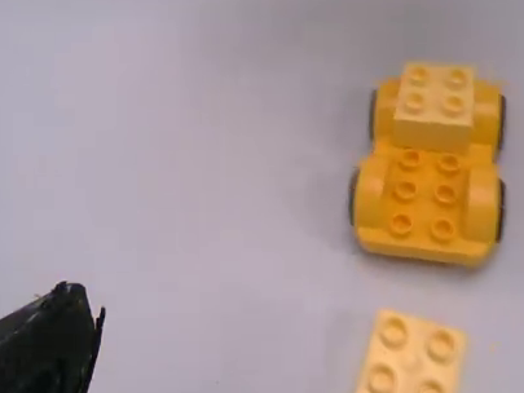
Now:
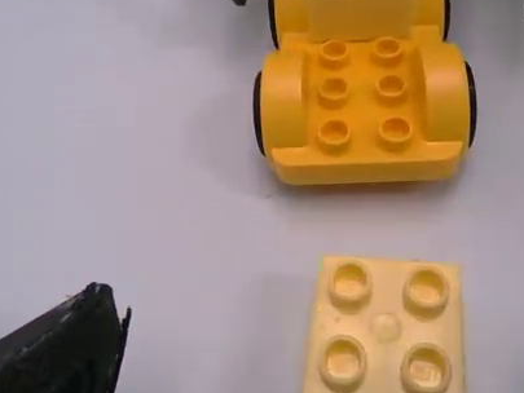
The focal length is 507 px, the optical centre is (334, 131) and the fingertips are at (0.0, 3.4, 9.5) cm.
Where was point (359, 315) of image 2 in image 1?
[397, 353]
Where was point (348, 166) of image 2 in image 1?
[408, 248]
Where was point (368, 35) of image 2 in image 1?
[437, 148]
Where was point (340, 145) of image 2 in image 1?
[404, 234]
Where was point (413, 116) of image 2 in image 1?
[456, 221]
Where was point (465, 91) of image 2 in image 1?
[495, 209]
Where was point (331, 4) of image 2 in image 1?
[411, 127]
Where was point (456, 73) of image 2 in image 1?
[491, 193]
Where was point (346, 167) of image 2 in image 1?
[406, 248]
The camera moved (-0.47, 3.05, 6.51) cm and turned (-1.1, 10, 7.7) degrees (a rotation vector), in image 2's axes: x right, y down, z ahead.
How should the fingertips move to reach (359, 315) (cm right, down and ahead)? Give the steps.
In image 1: (397, 353)
Lens distortion: small
With the camera's turn undone = (397, 353) rotated by (1.1, -10, -7.7) degrees = (336, 335)
Disparity in x = 336 − 359 = -23 px
Pixels from centre = 336 − 334 = 2 px
Depth = (focal length × move right − pixels from centre × move ahead) / disparity = (507 × (-0.47) − 2 × 6.51) / (-23) = (-238.29 − 13.02) / (-23) = -251.31 / (-23) = 10.9 cm
Right of the camera = (x − centre x) × depth / focal length = (359 − 334) × 10.9 / 507 = 0.5 cm
Down from the camera = (y − centre y) × depth / focal length = (315 − 131) × 10.9 / 507 = 4.0 cm
Offset = (right, down, depth) − fingertips = (0.5, 4.0, 10.9) − (0.0, 3.4, 9.5) = (0.5, 0.6, 1.4) cm
Would the fingertips close on that exact spot? maybe
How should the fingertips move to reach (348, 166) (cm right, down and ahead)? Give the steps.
In image 1: (408, 248)
Lens distortion: small
With the camera's turn undone = (408, 248) rotated by (1.1, -10, -7.7) degrees = (333, 232)
Disparity in y = 232 − 166 = 66 px
Pixels from centre = 232 − 131 = 101 px
Depth = (focal length × move down − pixels from centre × move ahead) / disparity = (507 × 3.05 − 101 × 6.51) / 66 = (1546.35 − 657.51) / 66 = 888.84 / 66 = 13.5 cm
Right of the camera = (x − centre x) × depth / focal length = (348 − 334) × 13.5 / 507 = 0.4 cm
Down from the camera = (y − centre y) × depth / focal length = (166 − 131) × 13.5 / 507 = 0.9 cm
Offset = (right, down, depth) − fingertips = (0.4, 0.9, 13.5) − (0.0, 3.4, 9.5) = (0.4, -2.5, 4.0) cm
Would the fingertips close on that exact spot? no
